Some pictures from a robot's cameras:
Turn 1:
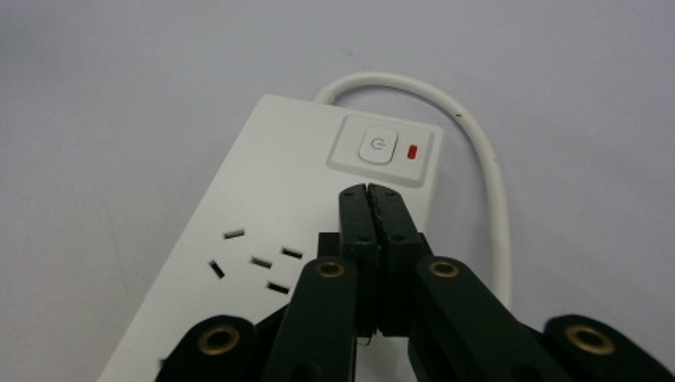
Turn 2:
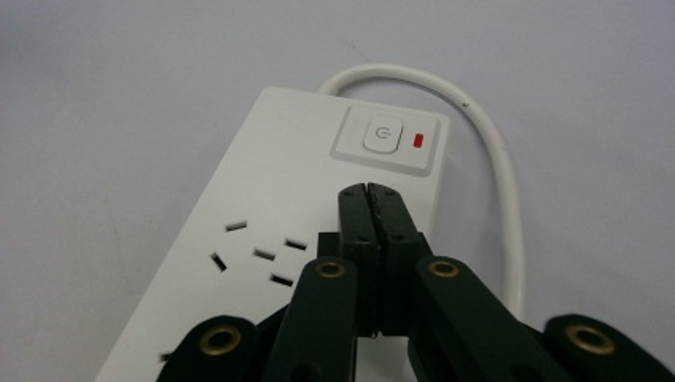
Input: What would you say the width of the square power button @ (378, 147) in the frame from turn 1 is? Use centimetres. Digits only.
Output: 1.3
